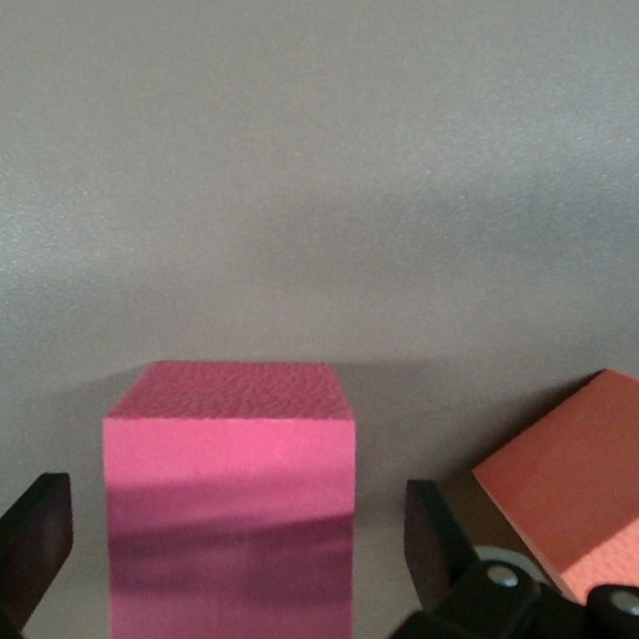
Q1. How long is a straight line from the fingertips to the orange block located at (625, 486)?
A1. 4.1 inches

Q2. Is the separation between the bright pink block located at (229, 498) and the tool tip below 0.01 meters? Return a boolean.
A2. false

